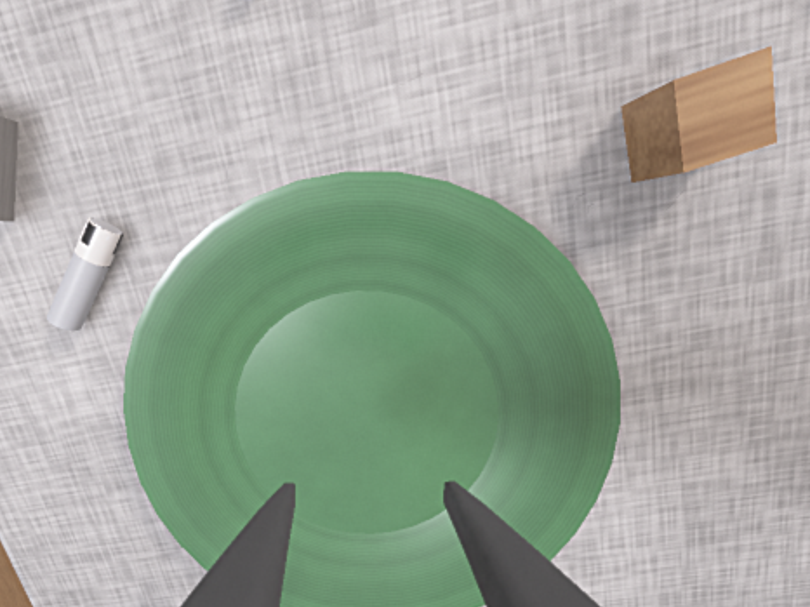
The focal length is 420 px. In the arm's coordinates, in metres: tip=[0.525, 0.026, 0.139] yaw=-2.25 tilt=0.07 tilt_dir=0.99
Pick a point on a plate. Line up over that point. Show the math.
Plate: pixel (371, 390)
Where the gripper would land: (367, 395)
Offset right in the image ≈ 0.002 m
Offset up in the image ≈ 0.003 m
Image right, in the arm's axes = (cos(yaw), sin(yaw)) = (cos(-2.25), sin(-2.25)) = (-0.628, -0.778)
Image up, in the arm's axes = (-sin(yaw), cos(yaw)) = (0.778, -0.628)
Move = offset right * image right + offset up * image up = 0.002 * (-0.628, -0.778) + 0.003 * (0.778, -0.628) = (0.001, -0.003) m
Goal = tip + move = (0.525, 0.026) + (0.001, -0.003) = (0.526, 0.023) m
Length of the move = sqrt(0.001^2 + (-0.003)^2) = 0.003 m
Already lined up (within 0.02 m)? 0.003 < 0.02, so yes
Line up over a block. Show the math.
Block: pixel (703, 117)
Where the gripper would land: (367, 395)
Offset right in the image ≈ 0.110 m
Offset up in the image ≈ 0.111 m
Image right, in the arm's axes = (cos(yaw), sin(yaw)) = (cos(-2.25), sin(-2.25)) = (-0.628, -0.778)
Image up, in the arm's axes = (-sin(yaw), cos(yaw)) = (0.778, -0.628)
Move = offset right * image right + offset up * image up = 0.110 * (-0.628, -0.778) + 0.111 * (0.778, -0.628) = (0.017, -0.155) m
Goal = tip + move = (0.525, 0.026) + (0.017, -0.155) = (0.542, -0.129) m
Length of the move = sqrt(0.017^2 + (-0.155)^2) = 0.156 m
Already lined up (within 0.02 m)? 0.156 >= 0.02, so no
